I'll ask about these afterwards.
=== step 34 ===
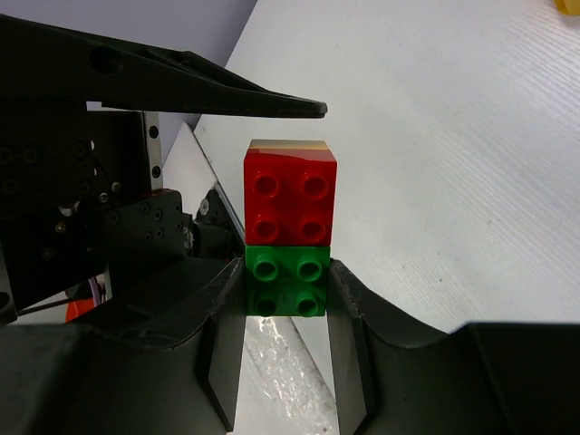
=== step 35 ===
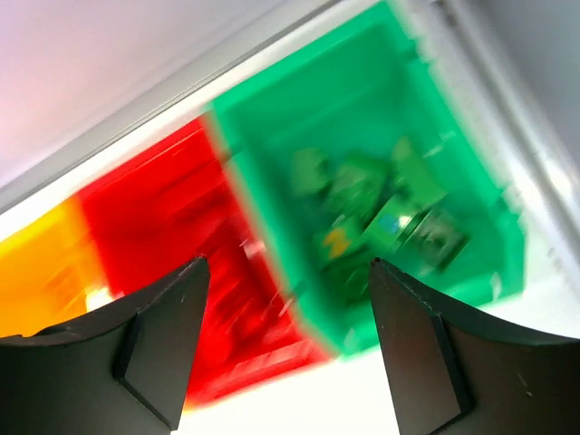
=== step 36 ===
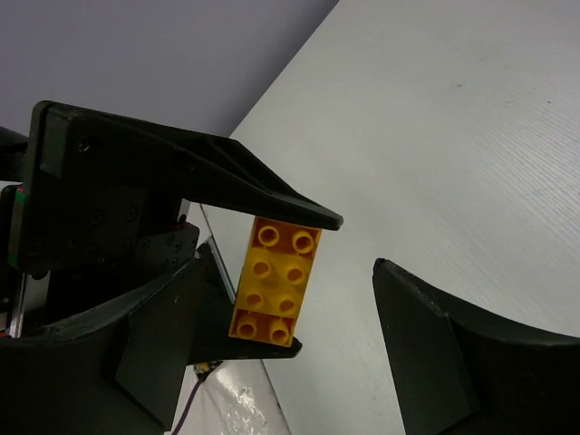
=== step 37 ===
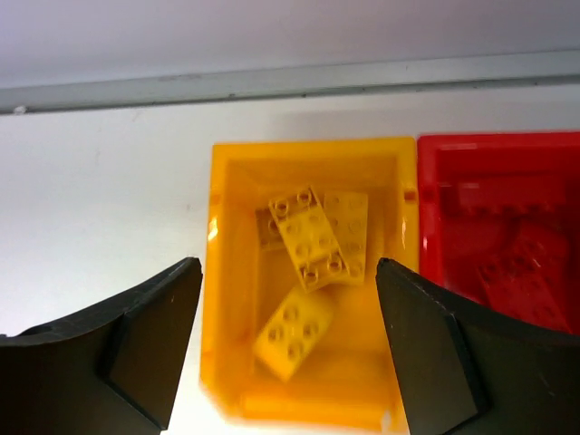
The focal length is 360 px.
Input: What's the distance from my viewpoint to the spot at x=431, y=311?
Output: Around 90 mm.
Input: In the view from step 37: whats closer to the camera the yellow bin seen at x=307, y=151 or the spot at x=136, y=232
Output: The yellow bin seen at x=307, y=151.
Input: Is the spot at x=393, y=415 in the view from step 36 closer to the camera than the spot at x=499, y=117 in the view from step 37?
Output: No.
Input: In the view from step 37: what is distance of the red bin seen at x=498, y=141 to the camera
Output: Around 195 mm.
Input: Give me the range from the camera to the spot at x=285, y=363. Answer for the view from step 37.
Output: Around 231 mm.
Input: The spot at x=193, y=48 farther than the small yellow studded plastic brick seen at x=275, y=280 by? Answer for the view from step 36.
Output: Around 420 mm.
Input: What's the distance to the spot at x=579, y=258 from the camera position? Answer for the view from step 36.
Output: Around 297 mm.
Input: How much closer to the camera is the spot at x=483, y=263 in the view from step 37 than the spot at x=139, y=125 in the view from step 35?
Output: 101 mm.
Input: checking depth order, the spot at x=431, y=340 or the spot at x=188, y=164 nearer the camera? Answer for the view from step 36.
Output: The spot at x=431, y=340.
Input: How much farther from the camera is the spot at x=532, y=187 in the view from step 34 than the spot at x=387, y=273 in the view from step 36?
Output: 158 mm.
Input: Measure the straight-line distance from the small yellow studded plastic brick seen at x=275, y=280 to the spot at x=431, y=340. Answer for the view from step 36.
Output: Around 89 mm.
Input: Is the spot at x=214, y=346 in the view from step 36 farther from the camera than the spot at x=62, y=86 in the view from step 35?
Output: No.
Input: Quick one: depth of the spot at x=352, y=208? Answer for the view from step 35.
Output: Around 246 mm.
